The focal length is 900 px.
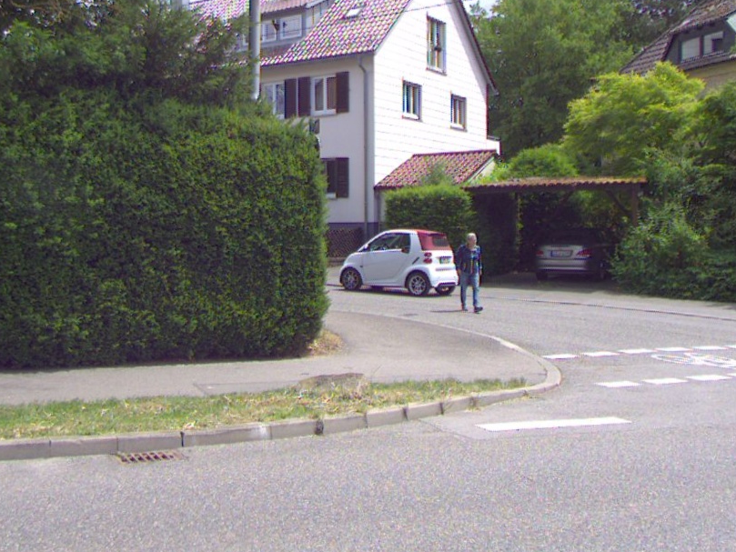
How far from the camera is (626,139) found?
2611 cm

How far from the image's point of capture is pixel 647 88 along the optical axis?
1025 inches

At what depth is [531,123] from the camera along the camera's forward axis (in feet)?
185

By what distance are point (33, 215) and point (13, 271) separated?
2.19 ft

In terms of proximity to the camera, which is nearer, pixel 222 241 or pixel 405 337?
pixel 222 241

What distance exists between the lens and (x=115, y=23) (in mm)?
11155

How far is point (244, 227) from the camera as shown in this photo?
11374 mm

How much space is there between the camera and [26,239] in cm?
1007

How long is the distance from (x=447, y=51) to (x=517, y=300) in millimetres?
19099

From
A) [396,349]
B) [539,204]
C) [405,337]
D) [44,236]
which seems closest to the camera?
[44,236]

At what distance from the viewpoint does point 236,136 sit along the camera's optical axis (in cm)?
1153

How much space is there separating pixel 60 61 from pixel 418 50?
81.6 feet

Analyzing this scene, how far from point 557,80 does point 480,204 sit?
2763 centimetres

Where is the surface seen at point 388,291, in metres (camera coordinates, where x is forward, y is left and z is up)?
(20.63, -0.39, -0.33)

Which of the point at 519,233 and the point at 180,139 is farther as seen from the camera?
the point at 519,233

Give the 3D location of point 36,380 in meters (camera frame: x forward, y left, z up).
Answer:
(9.33, 3.58, -1.10)

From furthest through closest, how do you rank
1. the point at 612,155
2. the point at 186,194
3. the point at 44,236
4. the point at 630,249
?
the point at 612,155, the point at 630,249, the point at 186,194, the point at 44,236

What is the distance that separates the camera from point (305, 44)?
32.0 m

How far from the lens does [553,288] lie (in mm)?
22531

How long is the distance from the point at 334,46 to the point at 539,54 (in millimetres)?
24663

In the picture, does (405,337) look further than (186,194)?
Yes

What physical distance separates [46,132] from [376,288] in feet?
39.8

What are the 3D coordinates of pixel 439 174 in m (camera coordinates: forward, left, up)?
(27.94, -2.08, 2.99)
